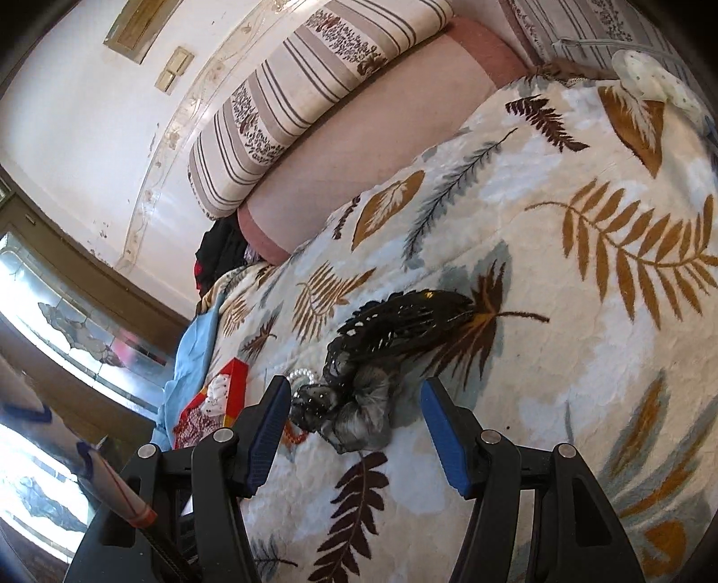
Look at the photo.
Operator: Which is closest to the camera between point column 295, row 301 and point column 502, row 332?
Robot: point column 502, row 332
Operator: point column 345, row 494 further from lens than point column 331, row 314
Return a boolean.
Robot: false
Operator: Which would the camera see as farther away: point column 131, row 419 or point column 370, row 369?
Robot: point column 131, row 419
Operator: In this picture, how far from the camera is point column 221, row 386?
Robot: about 16.6 inches
